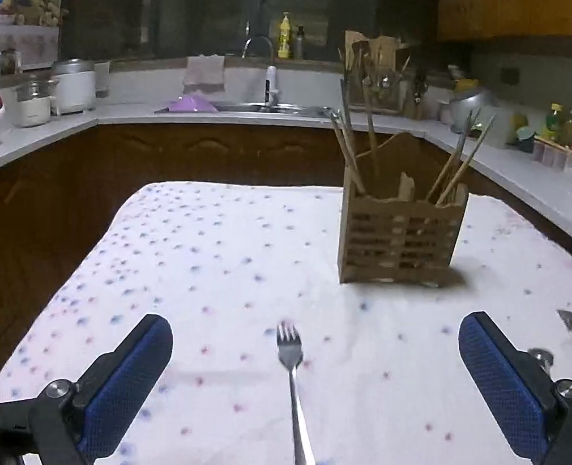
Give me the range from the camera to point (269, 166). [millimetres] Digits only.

1419

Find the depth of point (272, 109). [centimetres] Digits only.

167.9

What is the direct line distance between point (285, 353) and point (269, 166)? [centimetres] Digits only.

116.9

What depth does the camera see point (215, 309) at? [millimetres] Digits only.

372

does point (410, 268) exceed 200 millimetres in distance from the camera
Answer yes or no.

yes

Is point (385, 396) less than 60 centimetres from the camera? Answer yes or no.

yes

